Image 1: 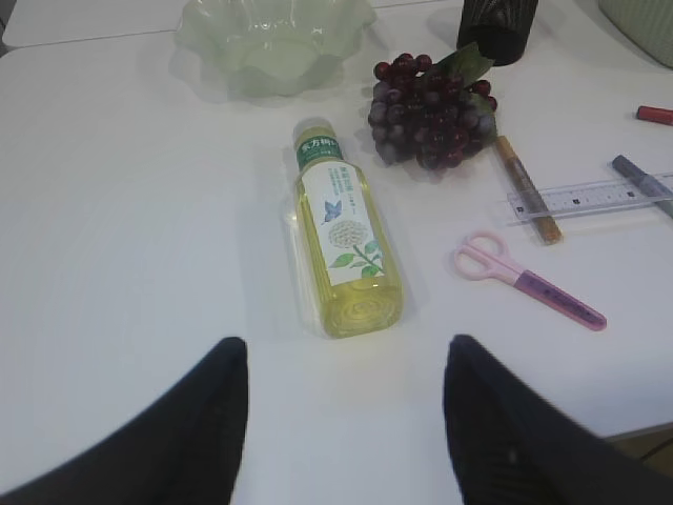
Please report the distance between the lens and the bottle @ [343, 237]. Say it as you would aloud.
Thirty-seven centimetres

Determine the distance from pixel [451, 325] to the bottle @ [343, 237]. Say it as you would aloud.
Eleven centimetres

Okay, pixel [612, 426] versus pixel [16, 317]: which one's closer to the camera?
Pixel [612, 426]

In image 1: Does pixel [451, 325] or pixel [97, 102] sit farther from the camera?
Pixel [97, 102]

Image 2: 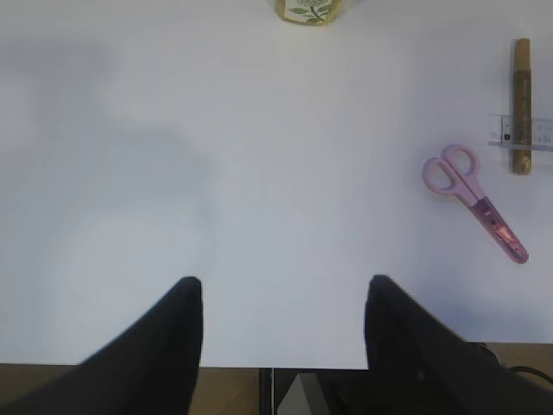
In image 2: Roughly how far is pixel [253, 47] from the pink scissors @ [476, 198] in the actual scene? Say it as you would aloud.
Twenty-five centimetres

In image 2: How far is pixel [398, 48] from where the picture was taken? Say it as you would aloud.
Forty-one centimetres

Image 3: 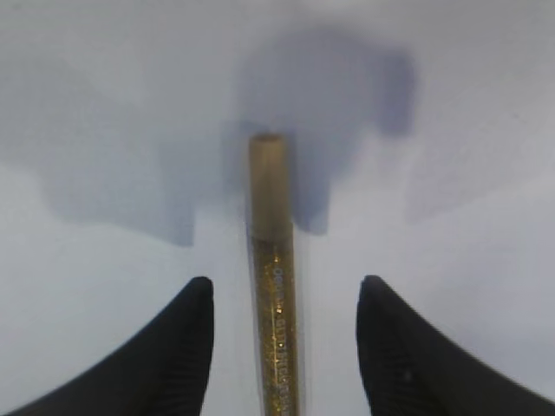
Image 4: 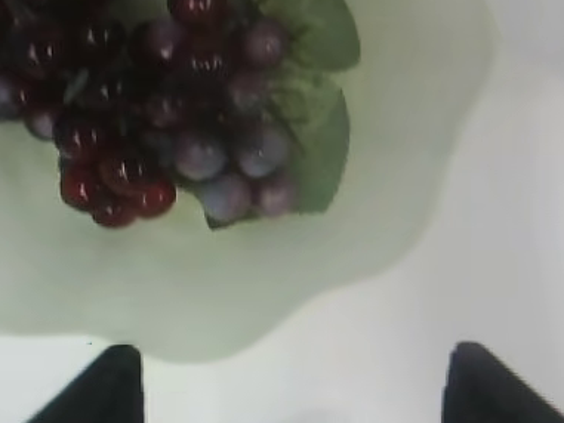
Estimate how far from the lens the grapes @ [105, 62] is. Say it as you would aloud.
Twenty-three centimetres

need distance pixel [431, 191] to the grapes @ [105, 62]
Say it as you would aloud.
Fourteen centimetres

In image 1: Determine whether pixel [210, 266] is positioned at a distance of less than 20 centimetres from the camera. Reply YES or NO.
NO

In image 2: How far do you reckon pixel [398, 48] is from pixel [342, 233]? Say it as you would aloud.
Eighteen centimetres

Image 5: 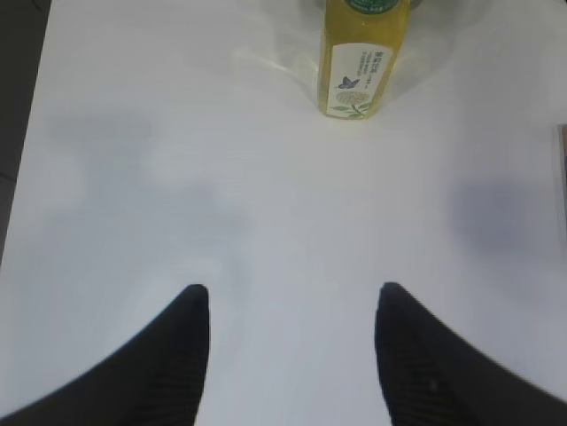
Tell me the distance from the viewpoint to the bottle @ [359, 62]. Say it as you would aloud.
Thirty-three centimetres

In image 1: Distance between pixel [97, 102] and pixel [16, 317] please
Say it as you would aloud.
Twenty-seven centimetres

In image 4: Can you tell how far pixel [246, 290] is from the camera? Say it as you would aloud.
Twenty-five centimetres

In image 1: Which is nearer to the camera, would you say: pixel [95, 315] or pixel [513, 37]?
Pixel [95, 315]

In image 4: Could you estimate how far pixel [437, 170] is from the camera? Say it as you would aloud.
Thirty centimetres

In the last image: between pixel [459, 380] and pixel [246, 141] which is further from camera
Pixel [246, 141]

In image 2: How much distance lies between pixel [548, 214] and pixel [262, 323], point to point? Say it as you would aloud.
Twenty-eight centimetres

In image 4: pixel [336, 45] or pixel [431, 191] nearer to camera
Pixel [336, 45]

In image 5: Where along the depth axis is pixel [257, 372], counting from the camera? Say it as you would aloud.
Thirty-eight centimetres

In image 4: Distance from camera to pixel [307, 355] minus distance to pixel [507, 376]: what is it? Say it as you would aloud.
Eighteen centimetres

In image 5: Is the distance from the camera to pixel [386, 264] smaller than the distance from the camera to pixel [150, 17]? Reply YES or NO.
YES

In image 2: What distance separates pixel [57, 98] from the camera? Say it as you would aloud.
Thirty-nine centimetres

